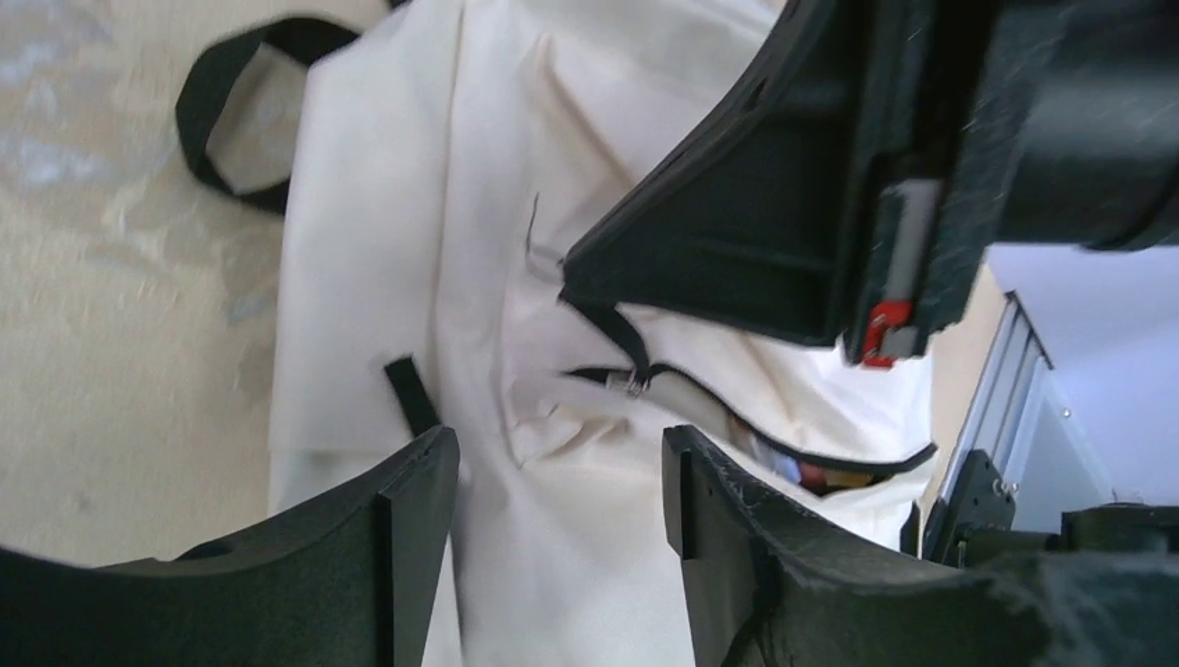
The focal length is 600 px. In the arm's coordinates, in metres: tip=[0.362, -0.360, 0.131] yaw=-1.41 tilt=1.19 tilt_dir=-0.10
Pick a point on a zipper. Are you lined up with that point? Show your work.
Zipper: pixel (779, 446)
Where the gripper would land, going straight down: (419, 468)
Gap right in the image ≈ 0.127 m
Gap up in the image ≈ 0.011 m
Image right, in the arm's axes = (cos(yaw), sin(yaw)) = (cos(-1.41), sin(-1.41)) = (0.160, -0.987)
Image up, in the arm's axes = (-sin(yaw), cos(yaw)) = (0.987, 0.160)
Move = gap right · image right + gap up · image up = 0.127 · (0.160, -0.987) + 0.011 · (0.987, 0.160) = (0.031, -0.124) m
New position = tip + move = (0.362, -0.360) + (0.031, -0.124) = (0.393, -0.484) m
Length of the move = √(0.031² + (-0.124)²) = 0.128 m
Lined up (within 0.02 m)? 0.128 ≥ 0.02, so no
